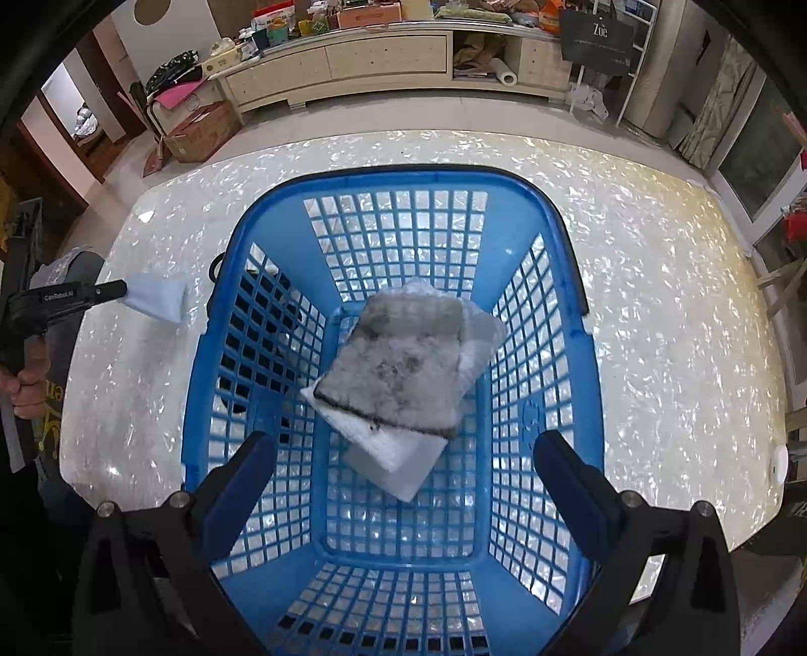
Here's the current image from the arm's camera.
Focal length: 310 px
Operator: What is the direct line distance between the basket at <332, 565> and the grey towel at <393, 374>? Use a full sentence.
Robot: The 3D distance between the basket at <332, 565> and the grey towel at <393, 374> comes to 6.4 inches.
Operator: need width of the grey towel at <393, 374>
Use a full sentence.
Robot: The grey towel at <393, 374> has a width of 3.0 inches.
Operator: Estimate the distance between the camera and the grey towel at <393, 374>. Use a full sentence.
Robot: The grey towel at <393, 374> has a depth from the camera of 7.4 inches.
